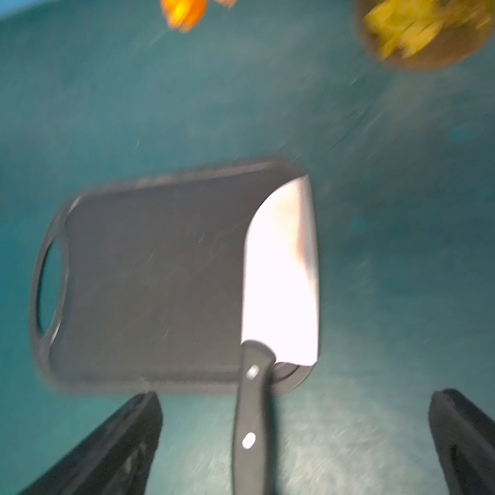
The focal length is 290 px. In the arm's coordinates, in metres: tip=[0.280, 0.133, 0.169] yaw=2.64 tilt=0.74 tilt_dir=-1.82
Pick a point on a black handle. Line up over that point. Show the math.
Black handle: at (252, 477)
Spot straight below the gripper: (336, 369)
Gap right in the picture ≈ -0.066 m
Gap up in the picture ≈ -0.075 m
Picture right, in the arm's axes = (cos(yaw), sin(yaw)) = (cos(2.64), sin(2.64)) = (-0.877, 0.481)
Picture up, in the arm's axes = (-sin(yaw), cos(yaw)) = (-0.481, -0.877)
Move = gap right × picture right + gap up × picture up = -0.066 × (-0.877, 0.481) + (-0.075) × (-0.481, -0.877) = (0.094, 0.034) m
Goal = tip + move = (0.280, 0.133) + (0.094, 0.034) = (0.374, 0.167) m
Distance to move = √(0.094² + 0.034²) = 0.100 m
Lined up already (within 0.02 m)? 0.100 ≥ 0.02, so no
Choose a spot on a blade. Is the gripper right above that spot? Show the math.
Blade: at (281, 247)
Spot straight below the gripper: (336, 369)
Gap right in the picture ≈ -0.047 m
Gap up in the picture ≈ 0.101 m
Picture right, in the arm's axes = (cos(yaw), sin(yaw)) = (cos(2.64), sin(2.64)) = (-0.877, 0.481)
Picture up, in the arm's axes = (-sin(yaw), cos(yaw)) = (-0.481, -0.877)
Move = gap right × picture right + gap up × picture up = -0.047 × (-0.877, 0.481) + 0.101 × (-0.481, -0.877) = (-0.007, -0.111) m
Goal = tip + move = (0.280, 0.133) + (-0.007, -0.111) = (0.273, 0.022) m
Distance to move = √((-0.007)² + (-0.111)²) = 0.111 m
Lined up (within 0.02 m)? 0.111 ≥ 0.02, so no
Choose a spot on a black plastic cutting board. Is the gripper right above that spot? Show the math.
Black plastic cutting board: at (142, 331)
Spot straight below the gripper: (336, 369)
Gap right in the picture ≈ -0.190 m
Gap up in the picture ≈ 0.028 m
Picture right, in the arm's axes = (cos(yaw), sin(yaw)) = (cos(2.64), sin(2.64)) = (-0.877, 0.481)
Picture up, in the arm's axes = (-sin(yaw), cos(yaw)) = (-0.481, -0.877)
Move = gap right × picture right + gap up × picture up = -0.190 × (-0.877, 0.481) + 0.028 × (-0.481, -0.877) = (0.153, -0.116) m
Goal = tip + move = (0.280, 0.133) + (0.153, -0.116) = (0.433, 0.017) m
Distance to move = √(0.153² + (-0.116)²) = 0.192 m
Lined up (within 0.02 m)? 0.192 ≥ 0.02, so no
